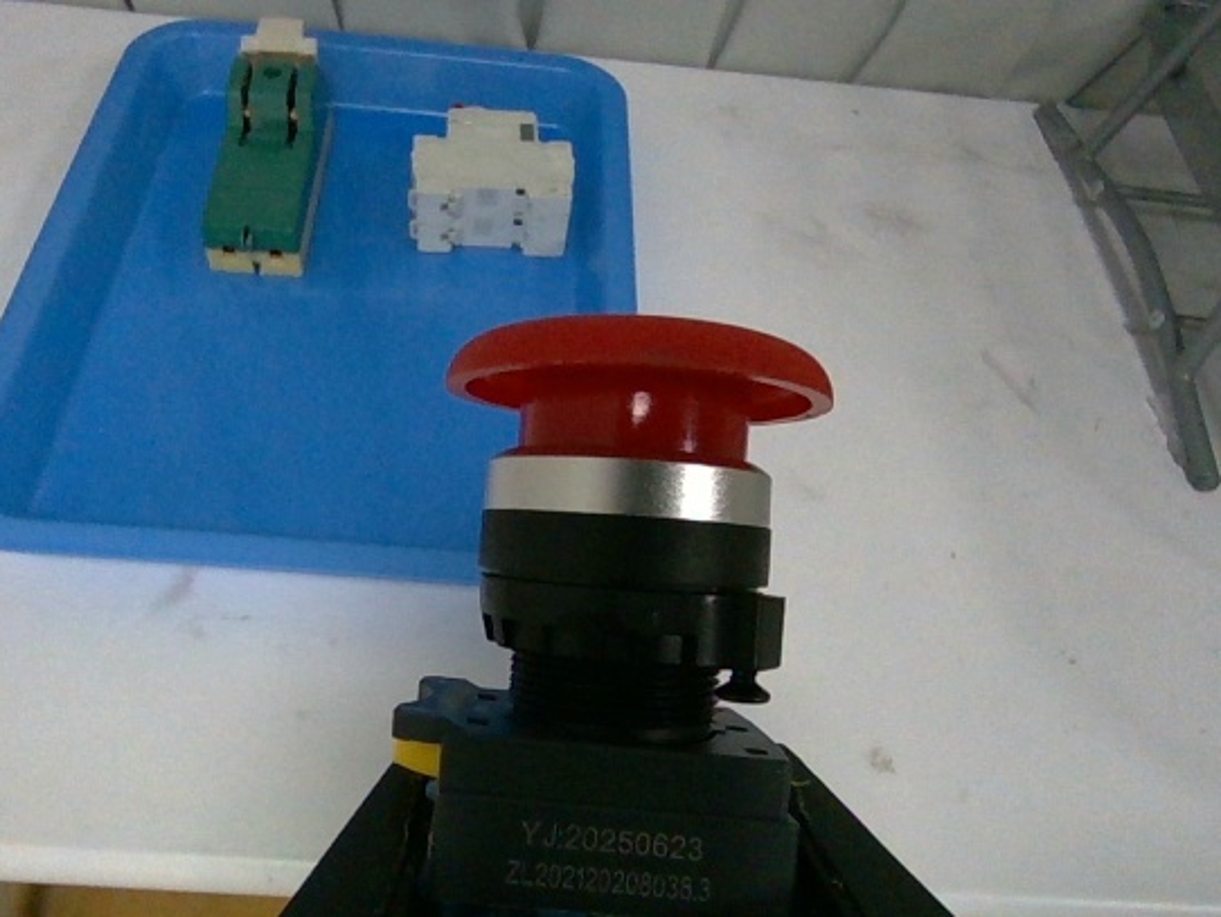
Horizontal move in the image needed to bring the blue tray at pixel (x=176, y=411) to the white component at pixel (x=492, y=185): right.
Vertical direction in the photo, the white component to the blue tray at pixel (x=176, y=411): down.
